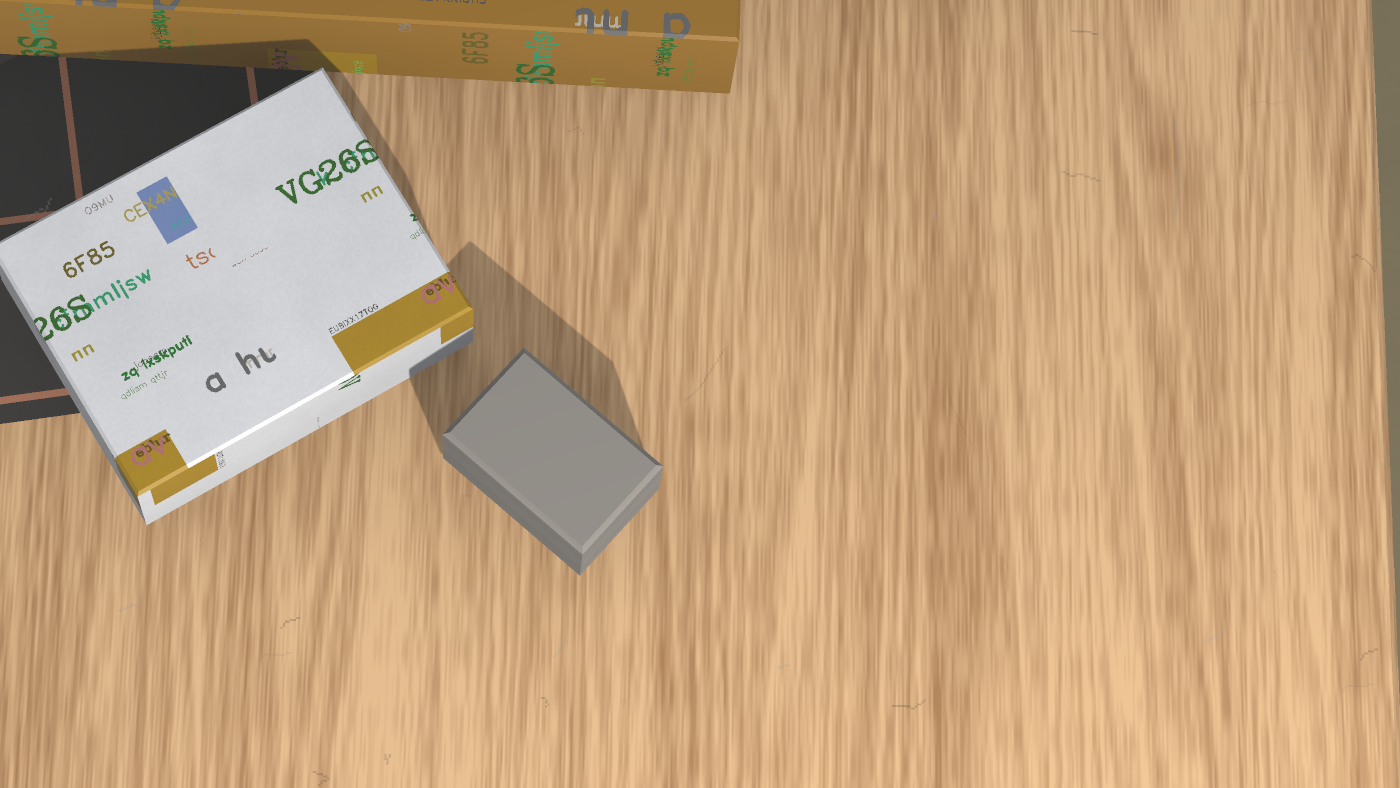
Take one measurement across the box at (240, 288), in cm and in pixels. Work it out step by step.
True size ≈ 8.9 cm
Edge pixels: (65, 387), (403, 197)
Size in pixels = sqrt((403 - 65)^2 + (387 - 197)^2) = 388 px
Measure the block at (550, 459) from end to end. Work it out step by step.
True size ≈ 4.5 cm
Edge pixels: (478, 397), (626, 524)
Size in pixels = sqrt((626 - 478)^2 + (524 - 397)^2) = 195 px
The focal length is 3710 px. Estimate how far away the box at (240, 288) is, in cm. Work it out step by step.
Depth = focal length * true size / size in pixels = 3710 * 8.9 / 388 = 85.1 cm
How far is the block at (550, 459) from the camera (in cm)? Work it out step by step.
Depth = focal length * true size / size in pixels = 3710 * 4.5 / 195 = 85.6 cm
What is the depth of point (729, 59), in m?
0.882
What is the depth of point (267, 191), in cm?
86.1
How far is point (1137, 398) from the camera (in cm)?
88.8
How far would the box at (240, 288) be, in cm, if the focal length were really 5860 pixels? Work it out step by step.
Depth = focal length * true size / size in pixels = 5860 * 8.9 / 388 = 134.4 cm
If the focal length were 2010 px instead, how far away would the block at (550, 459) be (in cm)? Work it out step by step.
Depth = focal length * true size / size in pixels = 2010 * 4.5 / 195 = 46.4 cm
